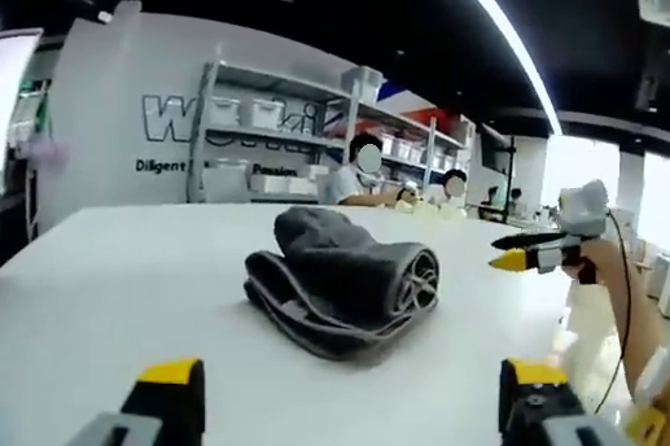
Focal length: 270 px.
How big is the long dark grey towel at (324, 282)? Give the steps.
Real size ~ 19.2 cm
Endpoints: (250, 254), (420, 319)
Apparent size = sqrt((420 - 250)**2 + (319 - 254)**2) = 182 px
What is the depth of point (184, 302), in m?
0.260
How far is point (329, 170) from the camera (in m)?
2.968
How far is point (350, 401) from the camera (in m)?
0.172
